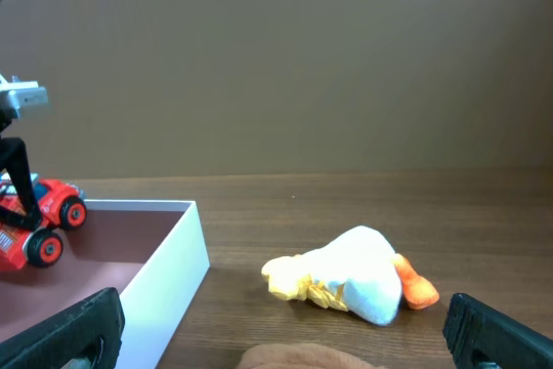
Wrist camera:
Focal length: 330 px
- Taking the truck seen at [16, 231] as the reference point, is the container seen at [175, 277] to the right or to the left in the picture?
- right
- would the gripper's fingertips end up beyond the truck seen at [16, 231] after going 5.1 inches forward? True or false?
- false
